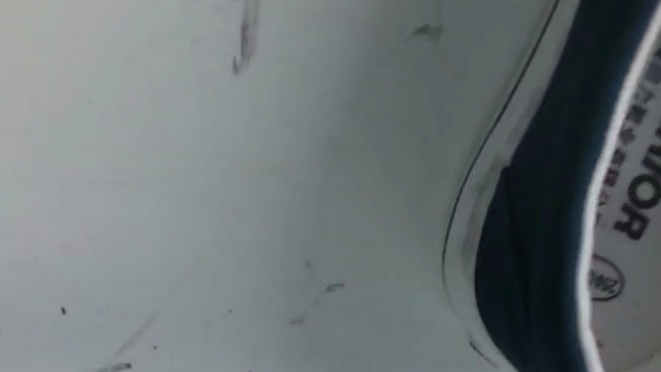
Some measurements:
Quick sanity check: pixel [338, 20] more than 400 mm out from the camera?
No.

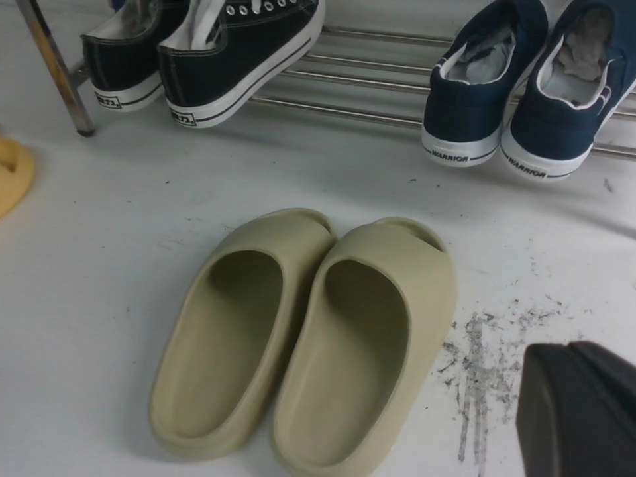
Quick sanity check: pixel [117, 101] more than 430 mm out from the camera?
Yes.

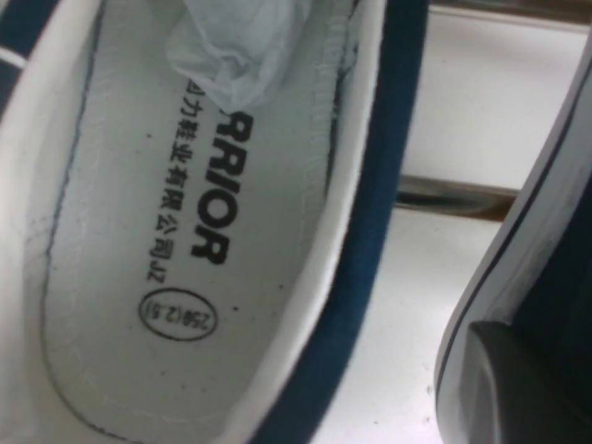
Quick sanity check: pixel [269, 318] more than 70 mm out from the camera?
Yes.

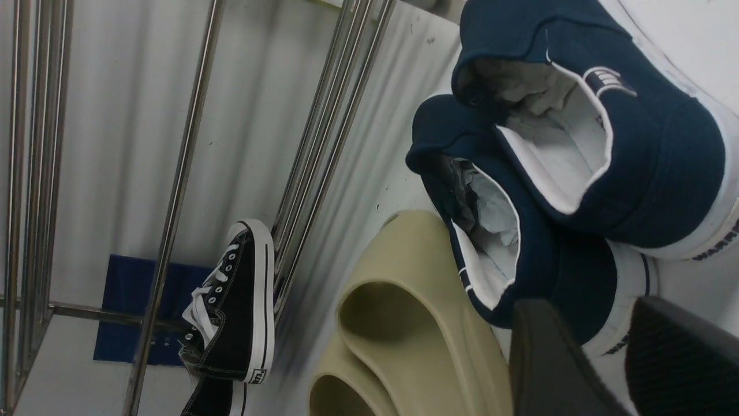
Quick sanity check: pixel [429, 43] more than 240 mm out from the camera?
Yes.

